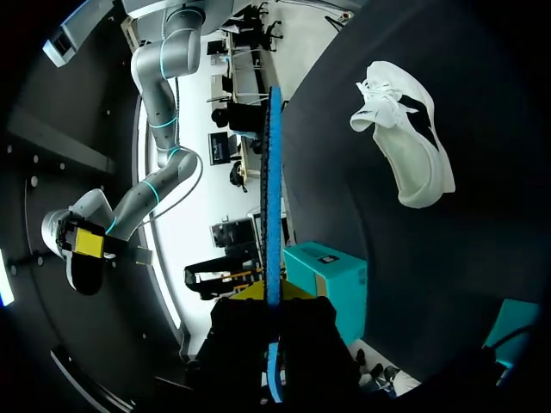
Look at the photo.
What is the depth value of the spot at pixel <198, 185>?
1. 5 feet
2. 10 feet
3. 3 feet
2
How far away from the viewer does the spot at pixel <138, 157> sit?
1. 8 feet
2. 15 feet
1
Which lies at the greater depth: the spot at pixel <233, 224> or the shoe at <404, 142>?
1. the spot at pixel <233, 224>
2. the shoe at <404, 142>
1
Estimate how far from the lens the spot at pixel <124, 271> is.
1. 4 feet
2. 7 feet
2
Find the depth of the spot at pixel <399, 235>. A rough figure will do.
1 foot
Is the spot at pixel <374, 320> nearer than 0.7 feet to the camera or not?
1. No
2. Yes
1
